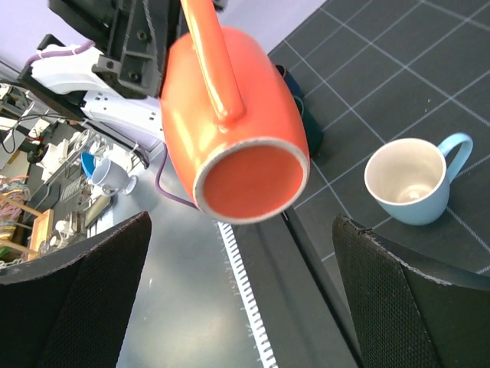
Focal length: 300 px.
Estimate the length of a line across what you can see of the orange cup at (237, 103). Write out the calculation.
True span ≈ 7.0 cm
Edge pixels: (164, 132), (285, 85)
Apparent span = √((285 - 164)² + (132 - 85)²) = 130 px
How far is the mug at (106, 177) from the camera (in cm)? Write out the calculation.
True span ≈ 11.7 cm
Edge pixels: (94, 169), (130, 192)
Apparent span = √((130 - 94)² + (192 - 169)²) = 43 px
Distance = focal length × true span / apparent span = 300 × 11.7 / 43 = 81.6 cm
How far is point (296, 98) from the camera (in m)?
0.506
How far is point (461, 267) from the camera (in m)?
0.346
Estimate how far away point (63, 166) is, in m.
1.318
